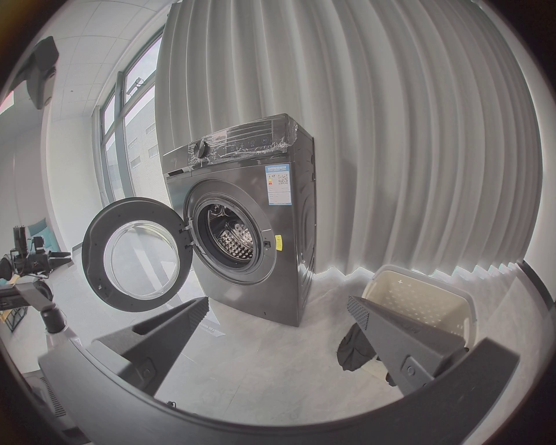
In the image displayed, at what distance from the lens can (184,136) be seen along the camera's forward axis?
2.933ft

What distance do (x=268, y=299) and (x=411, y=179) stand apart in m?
0.93

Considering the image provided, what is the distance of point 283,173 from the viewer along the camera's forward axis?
377 mm

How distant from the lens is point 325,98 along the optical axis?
59.7 cm

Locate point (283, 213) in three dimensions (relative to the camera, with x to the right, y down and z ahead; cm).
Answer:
(1.4, -2.6, 41.9)

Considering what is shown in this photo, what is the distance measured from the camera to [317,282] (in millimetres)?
907

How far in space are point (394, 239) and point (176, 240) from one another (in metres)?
1.09

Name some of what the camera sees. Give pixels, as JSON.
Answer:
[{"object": "basket", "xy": [429, 301]}]

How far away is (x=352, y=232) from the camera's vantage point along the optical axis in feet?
2.57

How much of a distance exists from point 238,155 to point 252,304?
63.0cm

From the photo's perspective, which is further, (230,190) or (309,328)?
(309,328)

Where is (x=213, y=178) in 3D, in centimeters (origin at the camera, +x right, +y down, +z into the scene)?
(-21.6, -14.6, 46.3)

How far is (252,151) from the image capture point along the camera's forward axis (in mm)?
372

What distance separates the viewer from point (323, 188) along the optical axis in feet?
2.48

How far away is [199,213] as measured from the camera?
0.56 meters

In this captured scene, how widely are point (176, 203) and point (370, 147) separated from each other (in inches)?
38.48

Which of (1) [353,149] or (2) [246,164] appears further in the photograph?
(1) [353,149]

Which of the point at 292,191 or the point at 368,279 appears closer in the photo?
the point at 292,191
